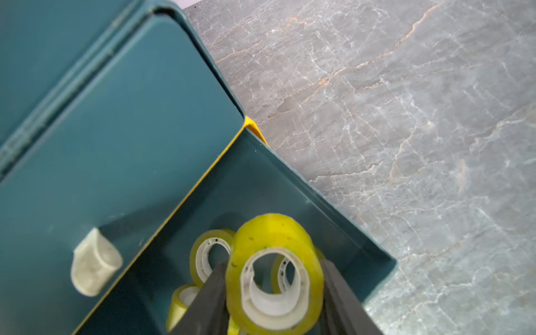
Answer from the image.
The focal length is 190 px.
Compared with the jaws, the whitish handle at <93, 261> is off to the left.
